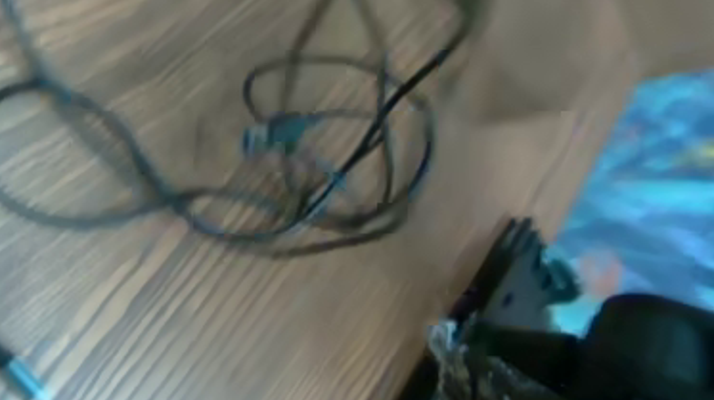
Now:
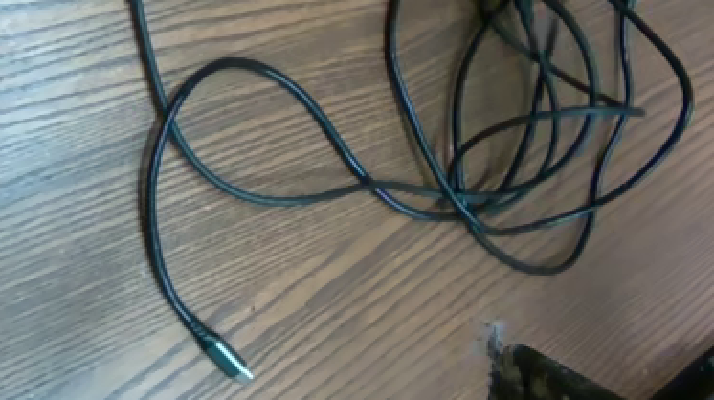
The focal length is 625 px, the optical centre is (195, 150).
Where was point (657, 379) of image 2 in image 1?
[465, 275]
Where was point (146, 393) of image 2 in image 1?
out of view
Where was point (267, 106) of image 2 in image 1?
[33, 135]
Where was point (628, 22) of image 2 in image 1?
out of view
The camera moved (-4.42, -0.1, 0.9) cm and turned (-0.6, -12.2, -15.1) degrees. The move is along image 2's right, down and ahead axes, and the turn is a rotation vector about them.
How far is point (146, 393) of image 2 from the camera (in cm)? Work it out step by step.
Same point in image 1: out of view, so can't triangulate
Depth ≈ 28.1 cm
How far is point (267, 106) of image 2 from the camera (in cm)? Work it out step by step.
Same point in image 1: (33, 135)
Lens distortion: small
Without the rotation = (33, 135) rotated by (0.6, 12.2, 15.1) degrees = (178, 106)
Parallax in x = 178 - 267 = -89 px
Pixels from centre = 178 - 195 = -17 px
Depth = (focal length * move right - pixels from centre * move ahead) / parallax = (625 * (-4.42) - (-17) * 0.9) / (-89) = (-2762.5 - (-15.3)) / (-89) = -2747.2 / (-89) = 30.9 cm
